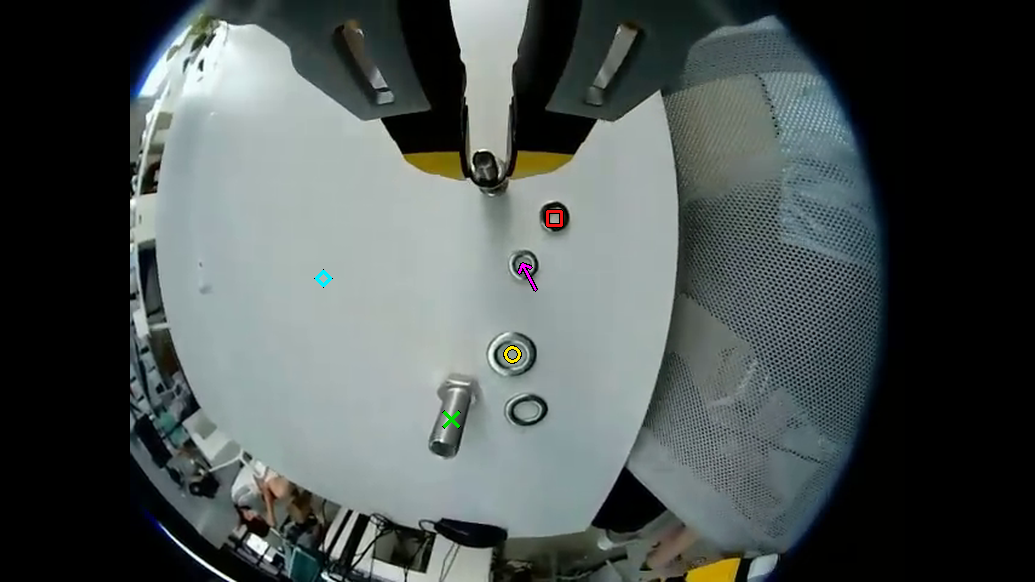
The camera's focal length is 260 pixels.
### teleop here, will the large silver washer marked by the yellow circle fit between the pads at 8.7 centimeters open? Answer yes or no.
yes

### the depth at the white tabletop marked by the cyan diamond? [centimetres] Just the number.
18

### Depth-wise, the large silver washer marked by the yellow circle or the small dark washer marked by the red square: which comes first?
small dark washer

